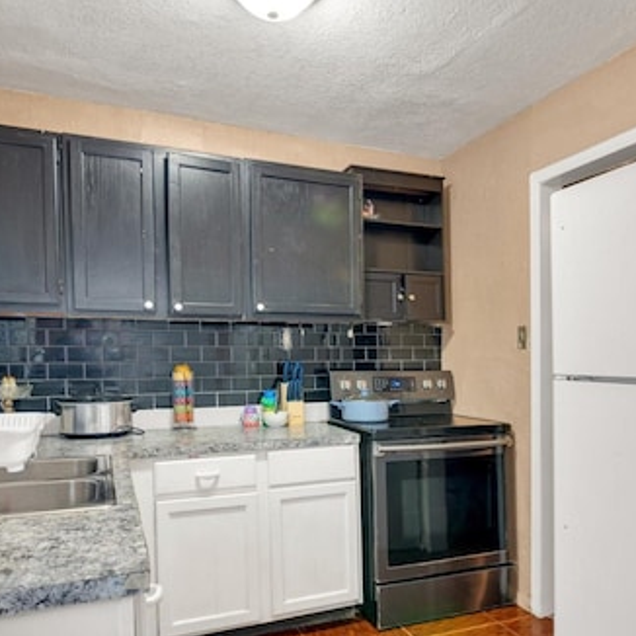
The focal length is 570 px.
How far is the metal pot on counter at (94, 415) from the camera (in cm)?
241.7
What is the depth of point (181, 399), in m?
2.760
